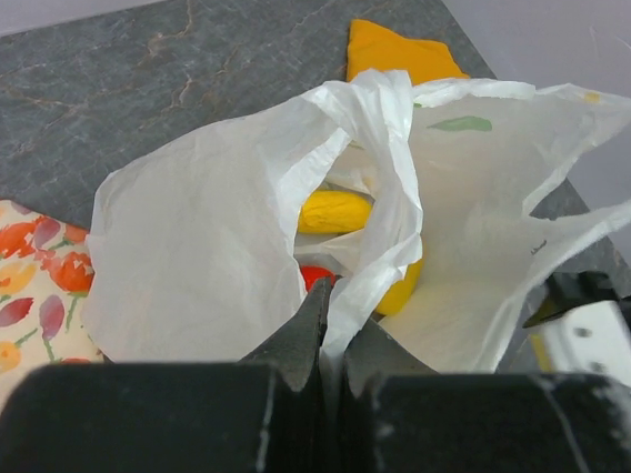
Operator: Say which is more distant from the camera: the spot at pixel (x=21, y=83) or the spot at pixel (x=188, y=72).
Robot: The spot at pixel (x=188, y=72) is more distant.
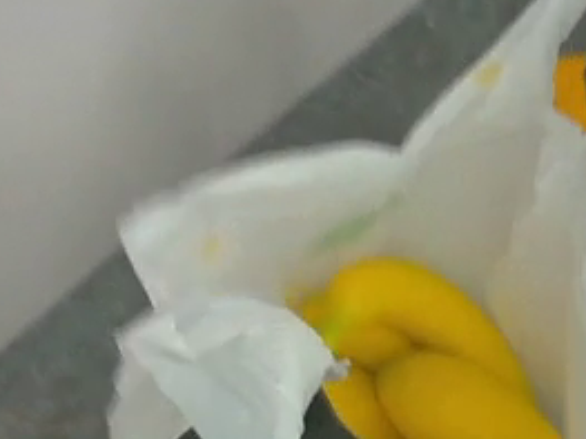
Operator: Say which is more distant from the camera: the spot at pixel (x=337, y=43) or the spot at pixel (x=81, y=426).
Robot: The spot at pixel (x=337, y=43) is more distant.
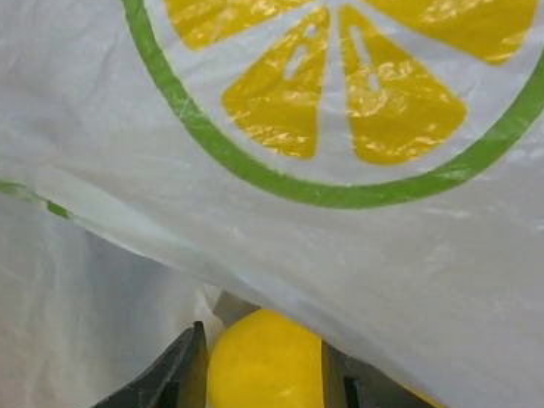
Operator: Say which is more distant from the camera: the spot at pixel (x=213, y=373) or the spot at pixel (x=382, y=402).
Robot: The spot at pixel (x=213, y=373) is more distant.
